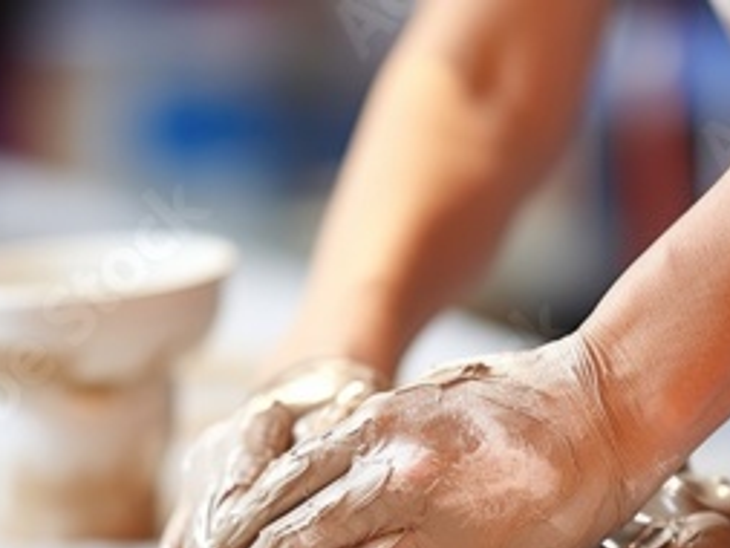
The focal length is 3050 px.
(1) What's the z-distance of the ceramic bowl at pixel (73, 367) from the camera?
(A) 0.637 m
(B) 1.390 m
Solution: B
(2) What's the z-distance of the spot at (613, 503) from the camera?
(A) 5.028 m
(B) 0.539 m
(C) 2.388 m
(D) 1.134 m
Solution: D
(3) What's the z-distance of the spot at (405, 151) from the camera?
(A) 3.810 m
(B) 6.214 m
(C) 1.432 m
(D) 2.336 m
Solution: C
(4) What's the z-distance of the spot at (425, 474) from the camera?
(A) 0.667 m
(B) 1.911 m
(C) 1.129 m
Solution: C
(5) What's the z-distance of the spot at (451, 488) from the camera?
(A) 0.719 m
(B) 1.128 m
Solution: B
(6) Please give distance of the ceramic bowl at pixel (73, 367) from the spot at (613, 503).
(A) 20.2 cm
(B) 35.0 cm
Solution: B
